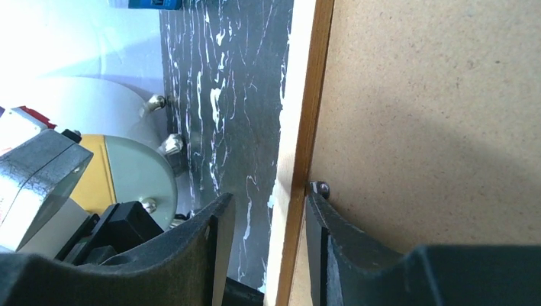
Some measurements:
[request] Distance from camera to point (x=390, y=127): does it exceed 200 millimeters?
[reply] no
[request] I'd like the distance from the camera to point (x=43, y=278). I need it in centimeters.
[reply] 3.7 centimeters
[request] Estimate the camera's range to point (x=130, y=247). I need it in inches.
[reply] 7.7 inches
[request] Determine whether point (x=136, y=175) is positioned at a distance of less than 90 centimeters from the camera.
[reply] yes
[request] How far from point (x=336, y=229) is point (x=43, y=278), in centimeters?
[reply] 7.5 centimeters
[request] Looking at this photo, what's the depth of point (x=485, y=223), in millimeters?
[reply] 81 millimeters
